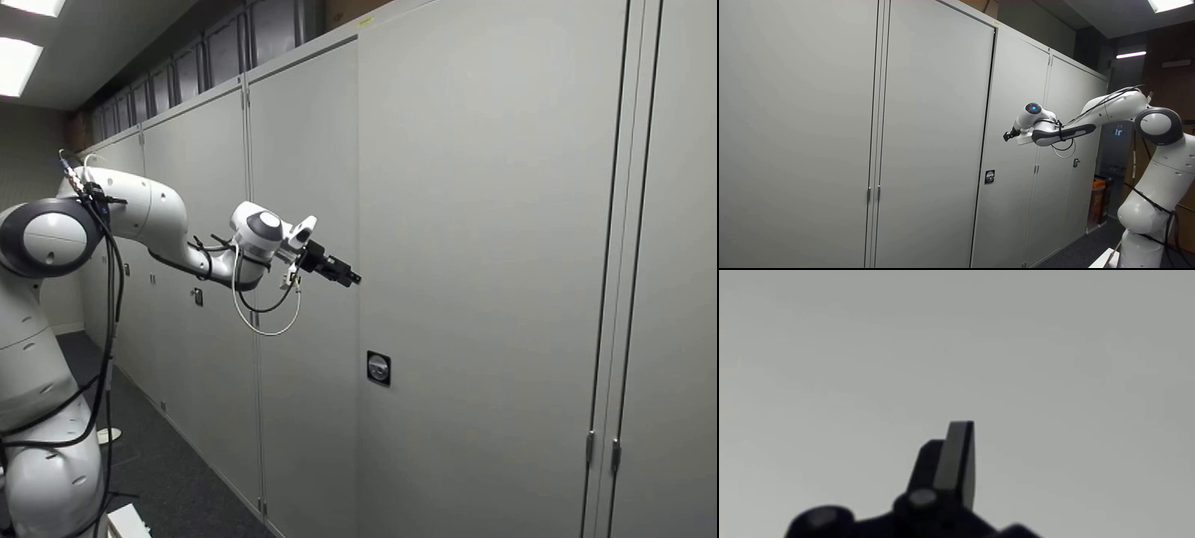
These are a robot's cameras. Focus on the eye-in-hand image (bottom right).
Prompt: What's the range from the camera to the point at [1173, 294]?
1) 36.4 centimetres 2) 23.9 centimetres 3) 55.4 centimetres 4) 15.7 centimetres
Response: 1

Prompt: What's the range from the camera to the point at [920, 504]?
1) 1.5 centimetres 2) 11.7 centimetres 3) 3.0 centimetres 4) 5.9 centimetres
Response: 2

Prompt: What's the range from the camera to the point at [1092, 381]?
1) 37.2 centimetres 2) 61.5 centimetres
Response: 1

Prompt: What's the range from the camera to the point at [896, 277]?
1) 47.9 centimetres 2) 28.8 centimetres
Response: 1

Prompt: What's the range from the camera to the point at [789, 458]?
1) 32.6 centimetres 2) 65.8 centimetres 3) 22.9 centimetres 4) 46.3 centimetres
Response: 4

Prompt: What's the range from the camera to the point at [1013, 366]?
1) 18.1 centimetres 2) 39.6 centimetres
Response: 2

